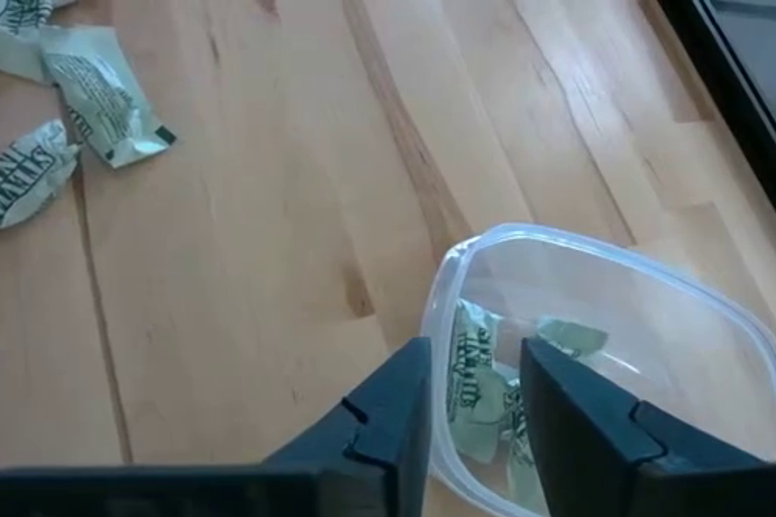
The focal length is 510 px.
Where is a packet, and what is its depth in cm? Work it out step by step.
Location: (121, 127)
Endpoints: (68, 108), (132, 72)
Size in pixels = √((132 − 68)² + (108 − 72)²) = 73 px
True size ≈ 2.6 cm
Distance = focal length × true size ÷ size in pixels = 510 × 2.6 ÷ 73 = 18.2 cm
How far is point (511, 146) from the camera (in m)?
0.25
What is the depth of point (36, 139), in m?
0.15
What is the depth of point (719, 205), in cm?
29.5
